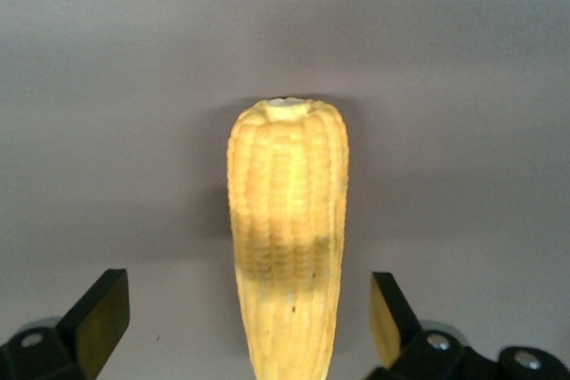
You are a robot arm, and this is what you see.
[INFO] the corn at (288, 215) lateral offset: right: 0.014 m
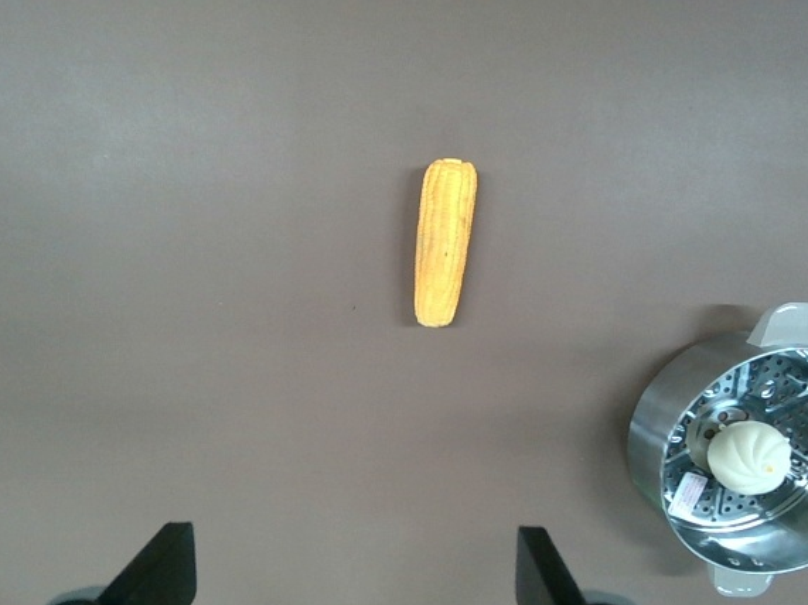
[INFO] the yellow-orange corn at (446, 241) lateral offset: right: 0.059 m
